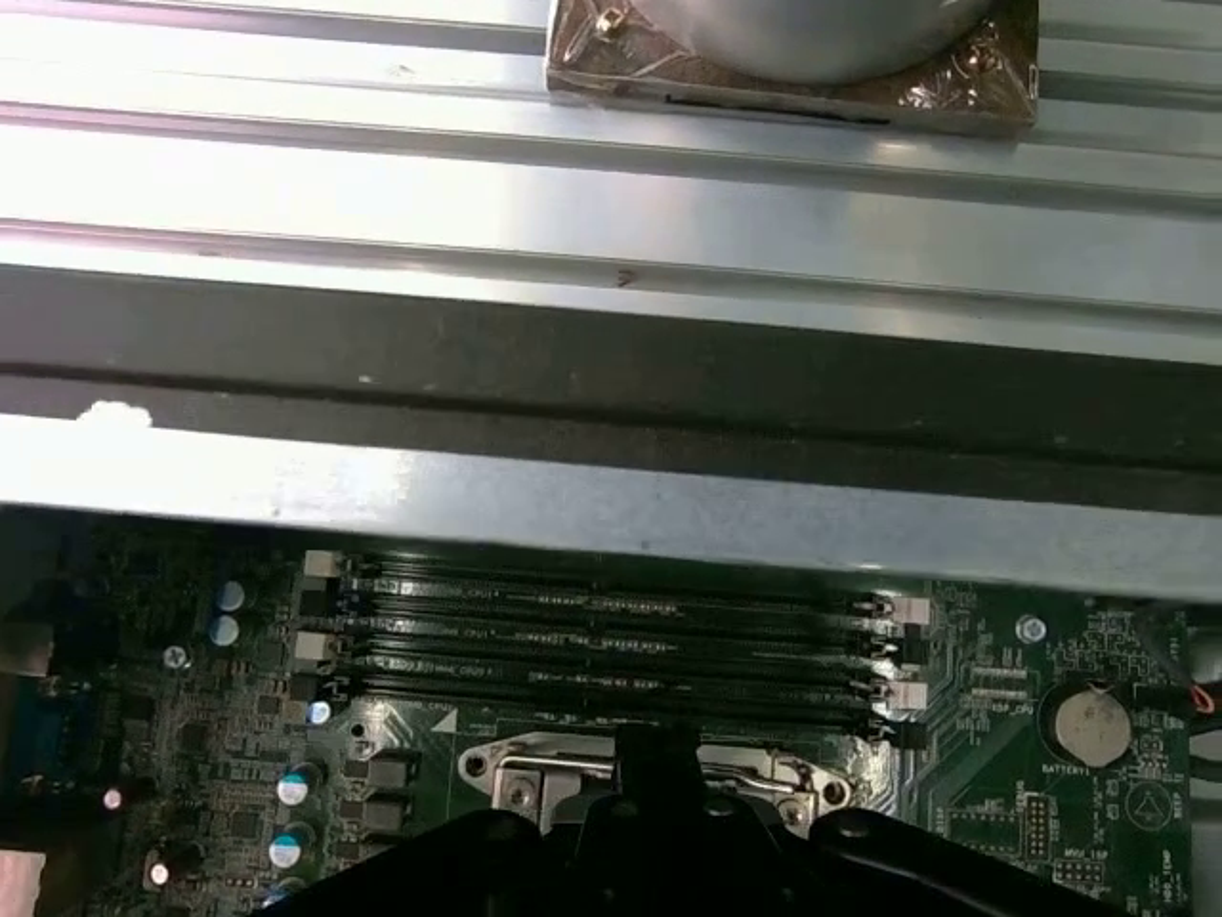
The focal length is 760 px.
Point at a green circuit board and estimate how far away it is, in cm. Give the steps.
Pixel: (218, 726)
Edge pixels: (100, 719), (1179, 719)
Apparent span = 1179 - 100 = 1079 px
Real span ≈ 28.7 cm
Distance = focal length · real span / apparent span = 760 · 28.7 / 1079 = 20.2 cm
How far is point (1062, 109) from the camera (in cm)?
25.3
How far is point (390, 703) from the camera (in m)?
0.199
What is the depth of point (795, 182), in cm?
24.8
